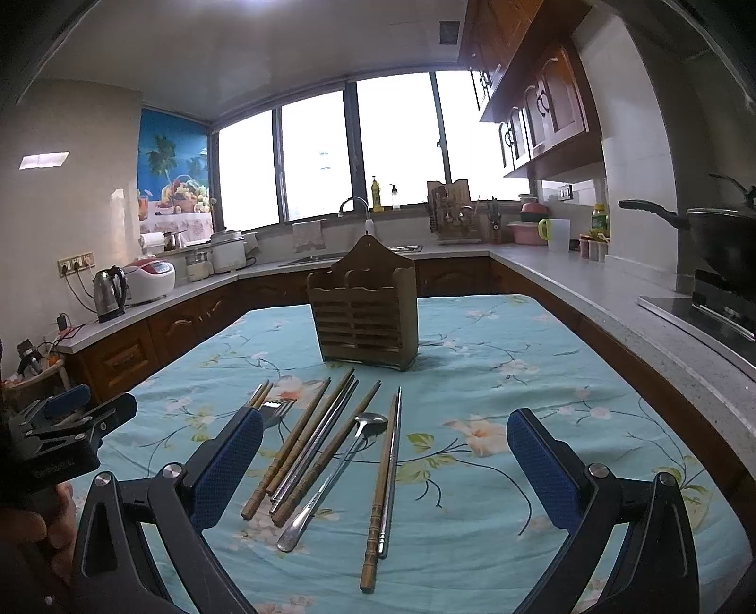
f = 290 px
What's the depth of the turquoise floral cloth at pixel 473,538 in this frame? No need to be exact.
149 millimeters
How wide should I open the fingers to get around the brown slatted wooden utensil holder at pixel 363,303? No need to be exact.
157 millimeters
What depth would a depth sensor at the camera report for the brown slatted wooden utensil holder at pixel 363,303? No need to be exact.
391 millimeters
